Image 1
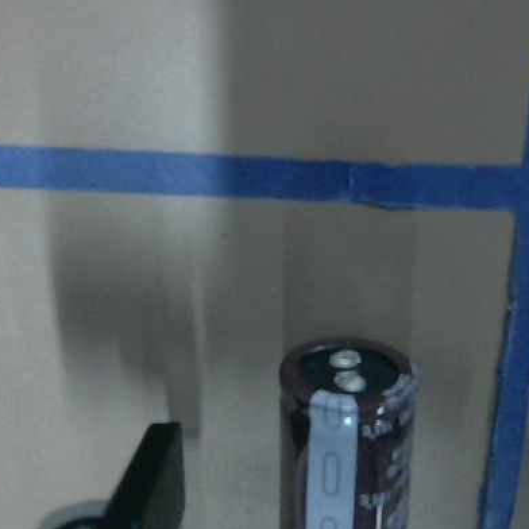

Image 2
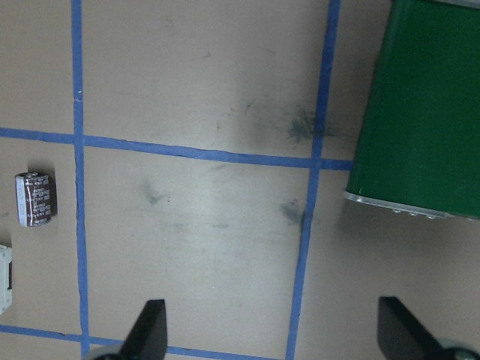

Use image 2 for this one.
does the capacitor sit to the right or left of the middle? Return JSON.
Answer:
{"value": "left"}
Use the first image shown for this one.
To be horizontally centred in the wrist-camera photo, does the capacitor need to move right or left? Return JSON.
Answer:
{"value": "left"}
